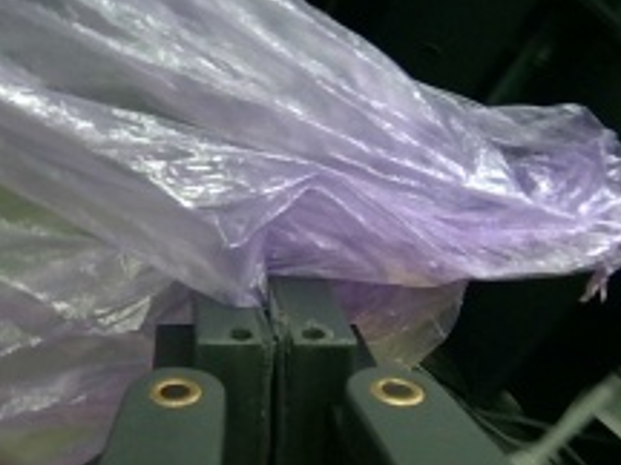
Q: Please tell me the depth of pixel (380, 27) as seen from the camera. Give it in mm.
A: 1588mm
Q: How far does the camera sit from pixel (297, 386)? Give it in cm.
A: 8.1cm
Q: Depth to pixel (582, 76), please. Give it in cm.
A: 191.4cm
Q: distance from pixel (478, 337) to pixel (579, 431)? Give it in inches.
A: 16.4in
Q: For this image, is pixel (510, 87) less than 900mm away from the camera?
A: Nope
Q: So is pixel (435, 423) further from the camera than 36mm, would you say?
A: Yep
